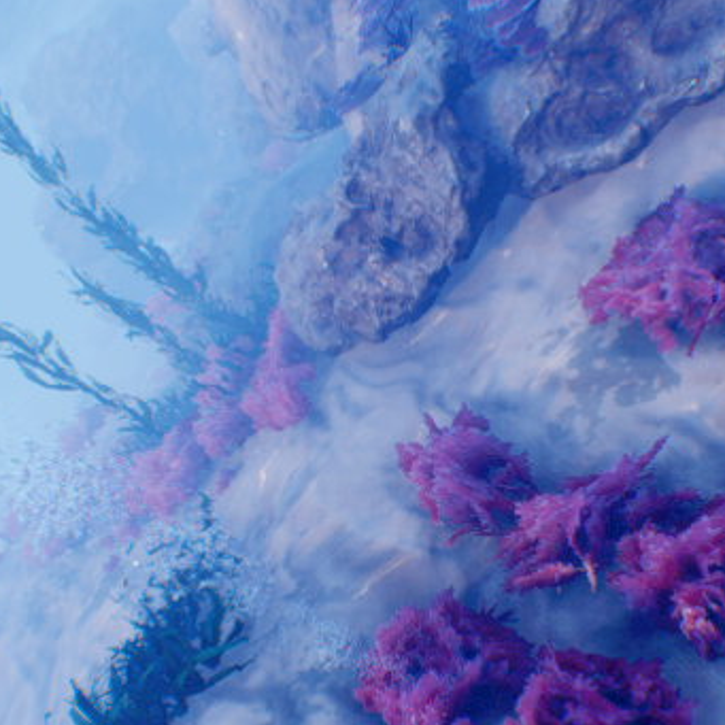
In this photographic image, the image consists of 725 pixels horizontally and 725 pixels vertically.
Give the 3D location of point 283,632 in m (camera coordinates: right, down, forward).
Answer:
(-0.77, 2.68, 6.40)

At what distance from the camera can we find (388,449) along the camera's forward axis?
7953mm

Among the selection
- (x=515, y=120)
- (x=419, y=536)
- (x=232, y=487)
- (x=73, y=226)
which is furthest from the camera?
(x=73, y=226)

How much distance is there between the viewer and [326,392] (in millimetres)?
9791

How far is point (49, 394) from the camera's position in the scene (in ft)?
168

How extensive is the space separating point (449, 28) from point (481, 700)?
825 centimetres

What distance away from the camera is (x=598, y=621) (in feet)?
16.0

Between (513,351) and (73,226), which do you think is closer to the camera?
(513,351)

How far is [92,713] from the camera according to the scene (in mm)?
6146

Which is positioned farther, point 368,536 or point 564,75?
point 564,75

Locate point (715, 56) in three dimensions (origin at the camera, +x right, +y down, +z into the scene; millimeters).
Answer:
(3273, -2761, 6621)

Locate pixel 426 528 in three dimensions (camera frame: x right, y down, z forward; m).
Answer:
(0.64, 1.69, 6.62)

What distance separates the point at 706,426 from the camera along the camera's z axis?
5343 mm

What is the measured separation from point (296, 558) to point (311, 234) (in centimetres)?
480

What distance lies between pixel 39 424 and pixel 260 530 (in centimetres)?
4232

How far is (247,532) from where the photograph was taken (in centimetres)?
925

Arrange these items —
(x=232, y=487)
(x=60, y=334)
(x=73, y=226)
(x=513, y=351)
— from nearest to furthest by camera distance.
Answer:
(x=513, y=351)
(x=232, y=487)
(x=73, y=226)
(x=60, y=334)

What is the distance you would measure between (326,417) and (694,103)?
556cm

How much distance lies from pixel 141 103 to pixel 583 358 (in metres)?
27.0

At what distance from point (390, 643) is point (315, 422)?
455 cm

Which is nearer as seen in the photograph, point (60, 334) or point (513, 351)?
point (513, 351)

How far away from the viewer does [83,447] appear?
65.4 ft

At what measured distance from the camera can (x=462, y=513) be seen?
6.26 metres
